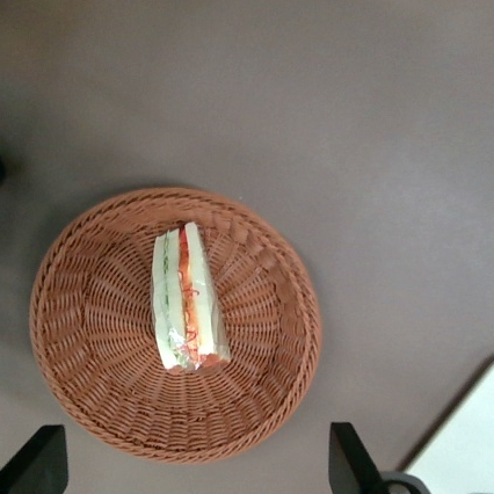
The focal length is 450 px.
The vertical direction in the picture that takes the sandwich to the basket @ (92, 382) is down.
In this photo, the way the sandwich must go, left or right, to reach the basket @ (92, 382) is left.
